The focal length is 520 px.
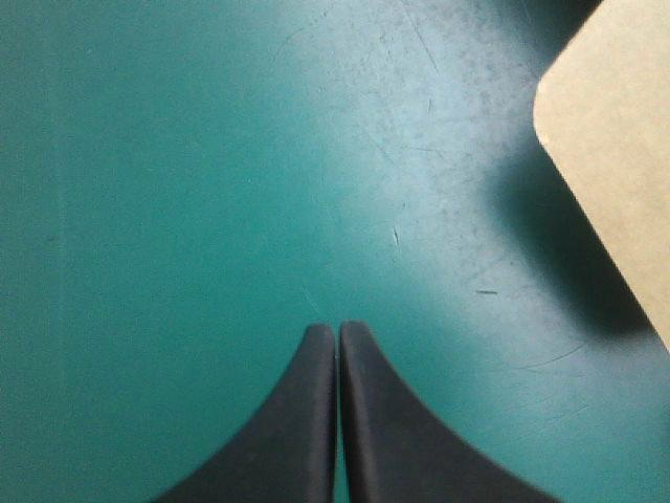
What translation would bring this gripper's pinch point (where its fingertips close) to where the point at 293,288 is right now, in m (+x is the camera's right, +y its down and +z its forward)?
(-0.021, 0.001, 0.147)

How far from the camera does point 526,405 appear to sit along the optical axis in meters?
0.24

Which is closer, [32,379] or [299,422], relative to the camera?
[299,422]

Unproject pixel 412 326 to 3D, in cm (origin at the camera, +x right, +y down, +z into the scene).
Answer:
(4.0, 4.9, 25.4)

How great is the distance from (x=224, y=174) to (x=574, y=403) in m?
0.20

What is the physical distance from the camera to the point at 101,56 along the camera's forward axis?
304 millimetres

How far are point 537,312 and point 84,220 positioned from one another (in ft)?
0.80

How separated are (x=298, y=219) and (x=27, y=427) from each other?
18.7cm

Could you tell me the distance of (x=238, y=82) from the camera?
287 mm

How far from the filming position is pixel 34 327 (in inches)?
11.46

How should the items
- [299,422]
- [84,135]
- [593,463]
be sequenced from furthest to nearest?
[84,135] > [593,463] > [299,422]

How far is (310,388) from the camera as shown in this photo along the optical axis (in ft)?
0.29

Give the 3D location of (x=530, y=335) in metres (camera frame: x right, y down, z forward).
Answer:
(0.093, 0.052, 0.244)

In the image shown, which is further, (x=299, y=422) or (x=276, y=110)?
(x=276, y=110)

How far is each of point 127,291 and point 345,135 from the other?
0.478ft

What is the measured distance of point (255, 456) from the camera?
0.07 meters

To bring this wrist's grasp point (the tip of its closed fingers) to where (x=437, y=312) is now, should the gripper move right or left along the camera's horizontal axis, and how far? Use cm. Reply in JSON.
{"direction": "right", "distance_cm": 5.0}

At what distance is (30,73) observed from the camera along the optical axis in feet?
1.02

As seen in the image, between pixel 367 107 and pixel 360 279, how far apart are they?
9.0 cm

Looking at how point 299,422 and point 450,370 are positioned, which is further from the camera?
point 450,370

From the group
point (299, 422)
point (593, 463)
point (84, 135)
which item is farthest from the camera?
point (84, 135)

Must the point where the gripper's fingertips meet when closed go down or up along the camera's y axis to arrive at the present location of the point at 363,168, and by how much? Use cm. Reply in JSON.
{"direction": "up", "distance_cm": 6.1}

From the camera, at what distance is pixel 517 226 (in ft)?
0.82

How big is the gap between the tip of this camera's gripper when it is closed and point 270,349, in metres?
0.15

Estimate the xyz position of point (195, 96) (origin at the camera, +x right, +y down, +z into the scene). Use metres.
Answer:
(-0.076, -0.072, 0.290)

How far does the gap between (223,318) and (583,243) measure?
18.1 centimetres

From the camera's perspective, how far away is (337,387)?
102 millimetres
